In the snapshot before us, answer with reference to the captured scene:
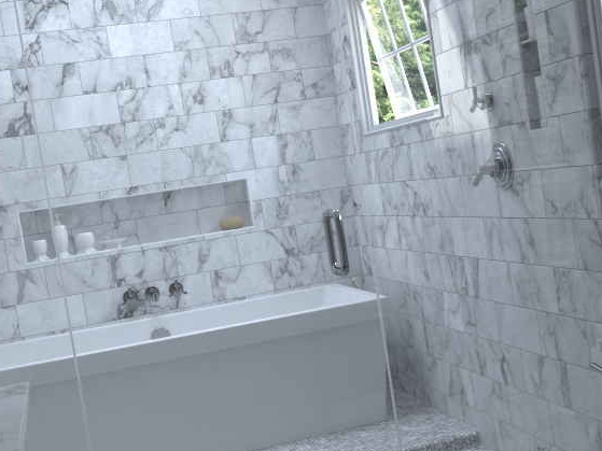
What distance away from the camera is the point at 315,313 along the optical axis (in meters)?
5.79

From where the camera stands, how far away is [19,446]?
1.72m

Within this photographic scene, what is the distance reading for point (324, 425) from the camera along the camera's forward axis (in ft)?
18.6

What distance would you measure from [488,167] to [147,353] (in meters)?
2.30

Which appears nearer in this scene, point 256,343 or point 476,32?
point 256,343

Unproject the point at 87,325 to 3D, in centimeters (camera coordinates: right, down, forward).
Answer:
(-139, 66, 629)

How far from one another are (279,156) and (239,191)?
0.39 metres

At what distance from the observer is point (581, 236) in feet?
17.8

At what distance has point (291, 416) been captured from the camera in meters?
5.61

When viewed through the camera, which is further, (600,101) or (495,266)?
(495,266)

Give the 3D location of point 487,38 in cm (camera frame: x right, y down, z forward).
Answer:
(120, -121, 613)

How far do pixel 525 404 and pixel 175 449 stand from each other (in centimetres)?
201

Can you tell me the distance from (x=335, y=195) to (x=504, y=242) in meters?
1.64

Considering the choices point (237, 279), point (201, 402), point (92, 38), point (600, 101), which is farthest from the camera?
point (92, 38)

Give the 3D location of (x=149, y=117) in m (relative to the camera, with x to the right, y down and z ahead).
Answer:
(-1.08, -0.77, 6.85)

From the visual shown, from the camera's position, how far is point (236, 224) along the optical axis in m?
6.65

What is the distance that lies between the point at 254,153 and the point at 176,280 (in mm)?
1133

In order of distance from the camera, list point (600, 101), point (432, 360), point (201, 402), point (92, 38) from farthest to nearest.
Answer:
point (92, 38), point (432, 360), point (201, 402), point (600, 101)

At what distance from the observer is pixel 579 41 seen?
2.77 m

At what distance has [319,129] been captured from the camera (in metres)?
7.09

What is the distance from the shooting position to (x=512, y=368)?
5.48 metres

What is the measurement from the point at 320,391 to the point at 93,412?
1.32 meters
